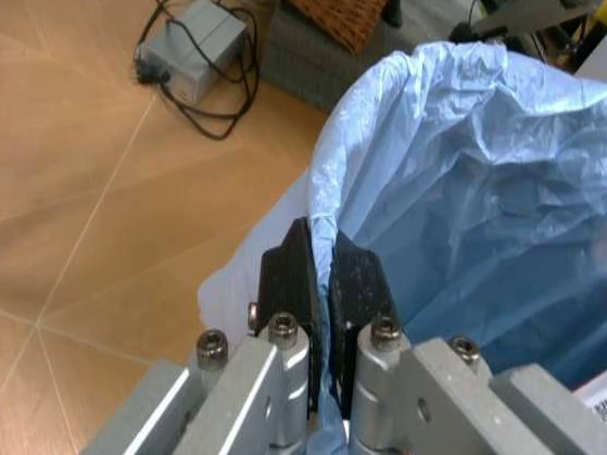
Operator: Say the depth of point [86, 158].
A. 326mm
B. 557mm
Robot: B
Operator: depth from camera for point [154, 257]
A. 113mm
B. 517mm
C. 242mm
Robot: B
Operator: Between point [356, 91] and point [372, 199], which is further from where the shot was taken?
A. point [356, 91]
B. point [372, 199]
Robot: B
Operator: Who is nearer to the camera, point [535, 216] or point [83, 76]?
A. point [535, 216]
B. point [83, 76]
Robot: A
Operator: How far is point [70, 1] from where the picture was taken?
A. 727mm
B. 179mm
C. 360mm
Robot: A
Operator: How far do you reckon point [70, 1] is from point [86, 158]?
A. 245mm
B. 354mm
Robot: B
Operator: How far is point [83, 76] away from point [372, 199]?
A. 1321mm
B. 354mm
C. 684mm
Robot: C
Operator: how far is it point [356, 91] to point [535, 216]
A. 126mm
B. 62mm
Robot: A
